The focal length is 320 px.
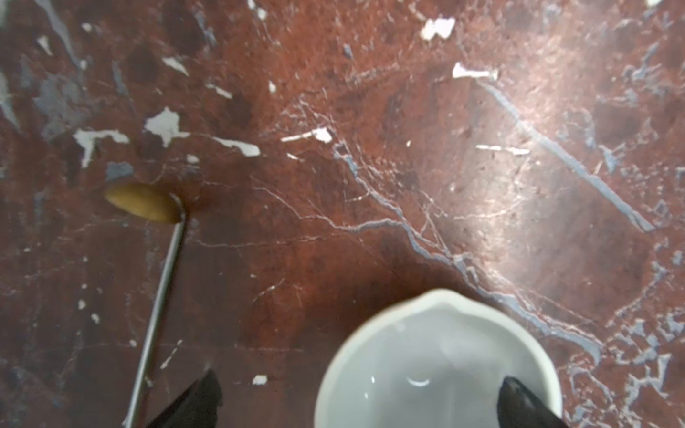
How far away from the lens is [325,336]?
108 millimetres

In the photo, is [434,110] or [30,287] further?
[30,287]

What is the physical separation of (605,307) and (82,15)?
17.4 cm

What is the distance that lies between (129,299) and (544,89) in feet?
0.47

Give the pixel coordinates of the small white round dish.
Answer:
(426, 404)

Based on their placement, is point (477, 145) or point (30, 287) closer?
point (477, 145)

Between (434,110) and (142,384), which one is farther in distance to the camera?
(142,384)

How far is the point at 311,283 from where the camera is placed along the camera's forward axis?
4.10 inches

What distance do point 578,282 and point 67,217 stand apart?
0.16 metres

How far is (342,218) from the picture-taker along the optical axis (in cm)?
9.9

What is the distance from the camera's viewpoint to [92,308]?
0.11m

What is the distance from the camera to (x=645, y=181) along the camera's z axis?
8.8 centimetres

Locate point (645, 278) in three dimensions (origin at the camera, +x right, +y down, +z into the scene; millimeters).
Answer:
(93, 19, 94)

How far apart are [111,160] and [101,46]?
3.0 cm

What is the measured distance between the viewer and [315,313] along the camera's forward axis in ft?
0.35

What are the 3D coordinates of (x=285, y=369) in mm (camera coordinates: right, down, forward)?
(-19, 50, 112)

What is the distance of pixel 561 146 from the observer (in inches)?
3.48

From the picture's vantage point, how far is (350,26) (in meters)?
0.09
